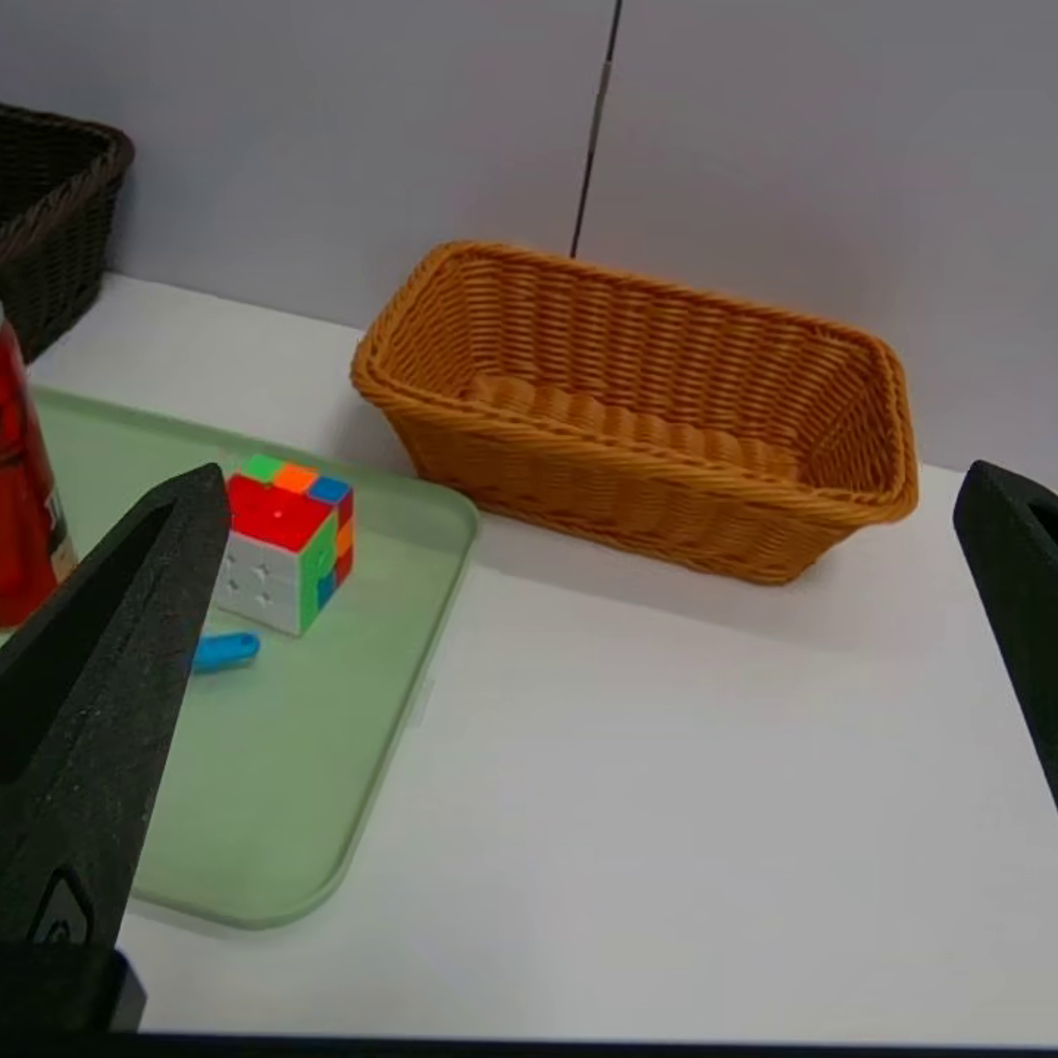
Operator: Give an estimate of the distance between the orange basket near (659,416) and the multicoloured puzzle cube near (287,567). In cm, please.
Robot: 29 cm
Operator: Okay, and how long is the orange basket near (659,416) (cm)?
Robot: 29 cm
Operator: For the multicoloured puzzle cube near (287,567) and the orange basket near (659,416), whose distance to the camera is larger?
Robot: the orange basket
